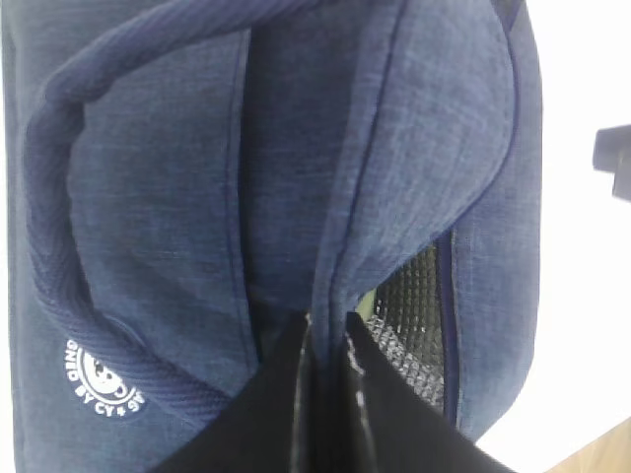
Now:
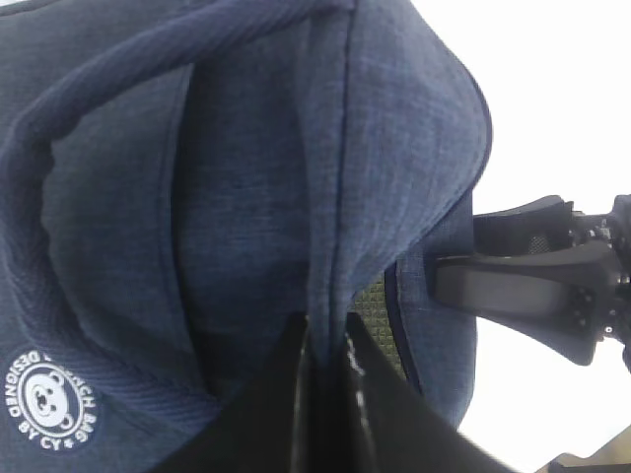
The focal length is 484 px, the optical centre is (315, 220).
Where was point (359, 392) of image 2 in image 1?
on the gripper
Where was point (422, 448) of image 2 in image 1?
on the gripper
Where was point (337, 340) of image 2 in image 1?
on the gripper
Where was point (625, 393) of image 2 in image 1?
out of view
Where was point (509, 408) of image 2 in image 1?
[576, 374]
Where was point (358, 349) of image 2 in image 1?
on the gripper
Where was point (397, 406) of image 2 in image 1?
on the gripper
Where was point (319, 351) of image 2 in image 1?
on the gripper
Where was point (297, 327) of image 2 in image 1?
on the gripper
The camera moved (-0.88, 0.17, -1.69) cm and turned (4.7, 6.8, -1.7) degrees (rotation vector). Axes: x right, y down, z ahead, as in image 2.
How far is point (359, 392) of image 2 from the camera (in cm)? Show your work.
In image 1: it moves with the camera, so can't triangulate
Estimated depth ~ 8.1 cm
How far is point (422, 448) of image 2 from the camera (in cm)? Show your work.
In image 1: it moves with the camera, so can't triangulate
Estimated depth ~ 6.5 cm
